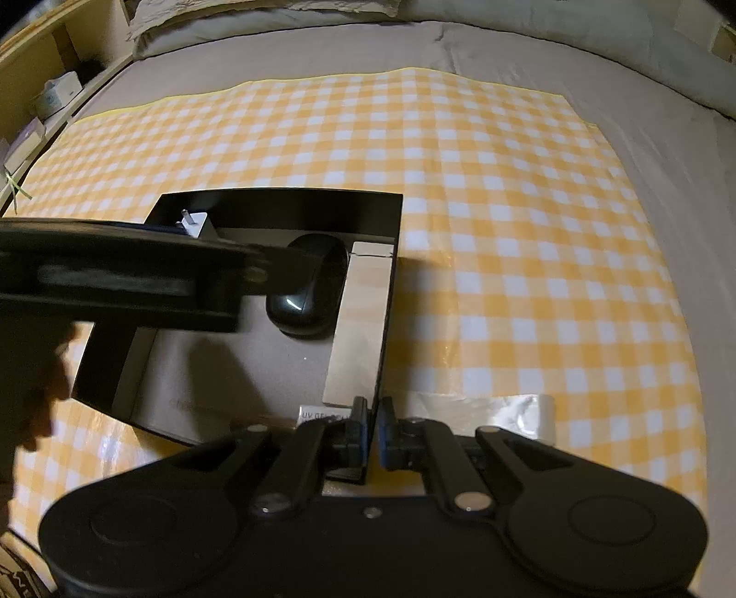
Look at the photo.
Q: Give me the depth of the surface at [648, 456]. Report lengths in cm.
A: about 18.8 cm
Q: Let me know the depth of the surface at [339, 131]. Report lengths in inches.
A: about 13.9 in
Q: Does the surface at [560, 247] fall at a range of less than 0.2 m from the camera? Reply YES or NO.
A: NO
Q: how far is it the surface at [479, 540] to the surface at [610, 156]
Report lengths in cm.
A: about 49.4 cm
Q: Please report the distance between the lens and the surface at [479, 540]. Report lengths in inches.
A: about 1.7 in
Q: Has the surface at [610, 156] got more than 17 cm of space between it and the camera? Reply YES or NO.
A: YES
